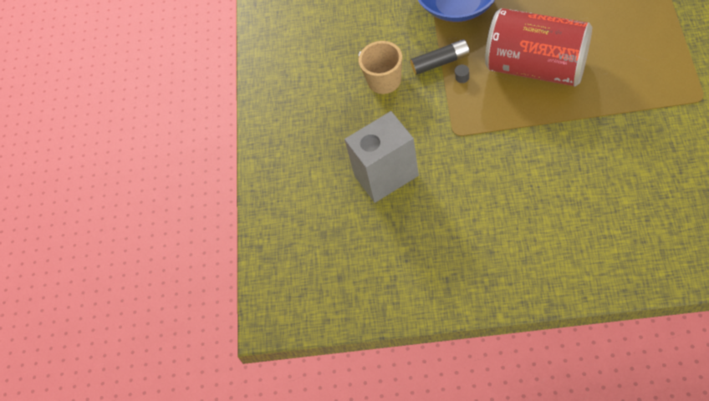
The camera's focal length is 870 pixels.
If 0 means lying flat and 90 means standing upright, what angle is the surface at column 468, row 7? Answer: About 0 degrees.
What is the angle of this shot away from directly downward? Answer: About 30 degrees.
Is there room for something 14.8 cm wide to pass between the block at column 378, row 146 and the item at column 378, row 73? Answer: Nope.
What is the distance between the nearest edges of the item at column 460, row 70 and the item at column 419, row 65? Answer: About 1.4 cm.
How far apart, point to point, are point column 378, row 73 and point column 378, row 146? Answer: About 16.7 cm.
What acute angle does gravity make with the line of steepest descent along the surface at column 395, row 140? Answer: About 90 degrees.
